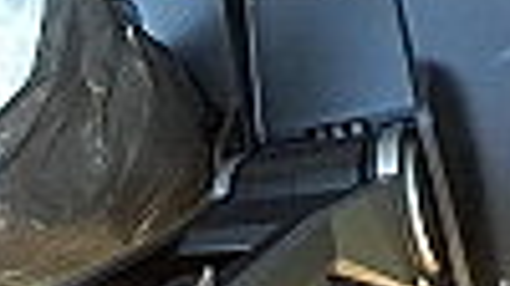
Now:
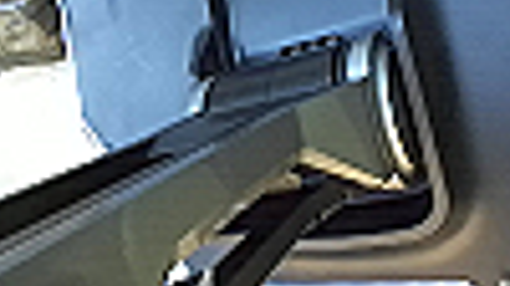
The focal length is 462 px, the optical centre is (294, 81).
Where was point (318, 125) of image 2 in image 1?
[350, 231]
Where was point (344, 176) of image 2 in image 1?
[373, 283]
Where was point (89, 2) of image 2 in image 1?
hidden
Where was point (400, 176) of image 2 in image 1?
[425, 277]
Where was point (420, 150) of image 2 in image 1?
[445, 245]
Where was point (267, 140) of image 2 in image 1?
[302, 255]
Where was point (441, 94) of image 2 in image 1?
[466, 189]
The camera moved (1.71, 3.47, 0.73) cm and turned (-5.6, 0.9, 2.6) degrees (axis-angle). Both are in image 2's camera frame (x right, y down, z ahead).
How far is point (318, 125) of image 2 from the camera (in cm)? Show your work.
In image 1: (350, 231)
Lens distortion: small
Without the rotation = (350, 231) rotated by (5.6, -0.9, -2.6) degrees = (347, 180)
Disparity in y = 180 - 125 = 55 px
Pixels from centre = 180 - 81 = 99 px
Depth = (focal length * move down - pixels from centre * move ahead) / disparity = (462 * 3.47 - 99 * 0.73) / 55 = (1603.14 - 72.27) / 55 = 1530.87 / 55 = 27.8 cm
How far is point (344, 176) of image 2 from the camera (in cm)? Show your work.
In image 1: (373, 283)
Lens distortion: small
Without the rotation = (373, 283) rotated by (5.6, -0.9, -2.6) degrees = (371, 227)
Disparity in y = 227 - 176 = 51 px
Pixels from centre = 227 - 81 = 146 px
Depth = (focal length * move down - pixels from centre * move ahead) / disparity = (462 * 3.47 - 146 * 0.73) / 51 = (1603.14 - 106.58) / 51 = 1496.56 / 51 = 29.3 cm
